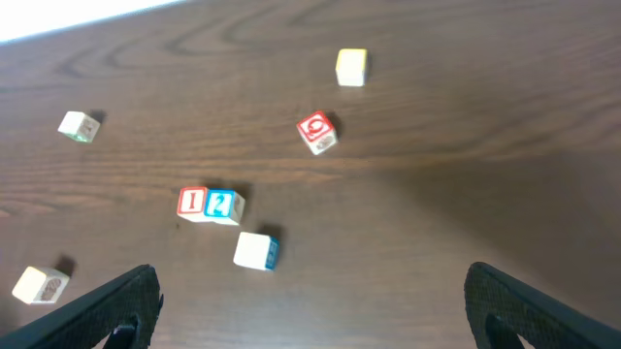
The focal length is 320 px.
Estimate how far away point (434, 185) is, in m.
0.31
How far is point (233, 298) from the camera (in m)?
0.31
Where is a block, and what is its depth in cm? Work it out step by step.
Pixel: (257, 246)
Edges: (253, 267), (259, 235)
Span in pixels = sqrt((259 - 253)**2 + (267 - 235)**2) = 33 px
Actual span ~ 3.0 cm
Distance = focal length * actual span / span in pixels = 320 * 3.0 / 33 = 29.1 cm
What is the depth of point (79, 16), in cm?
56.0
